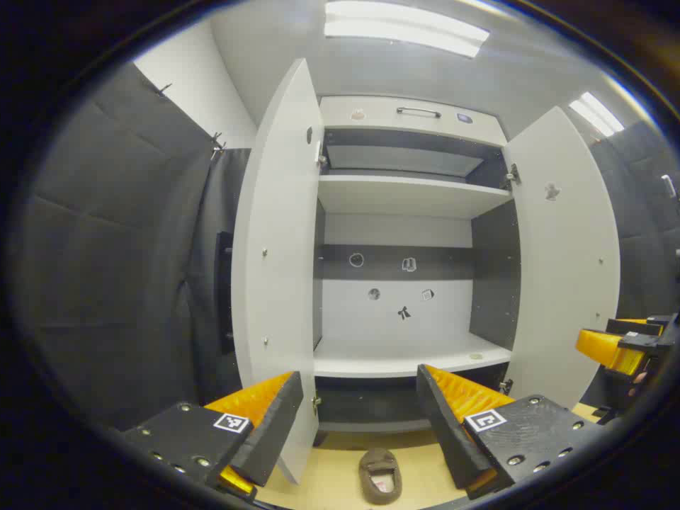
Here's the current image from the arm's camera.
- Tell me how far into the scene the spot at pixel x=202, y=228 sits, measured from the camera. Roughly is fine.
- Approx. 111cm.
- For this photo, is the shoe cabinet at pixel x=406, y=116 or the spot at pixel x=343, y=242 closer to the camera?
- The shoe cabinet at pixel x=406, y=116.
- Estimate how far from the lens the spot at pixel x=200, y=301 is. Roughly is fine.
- Approx. 99cm.
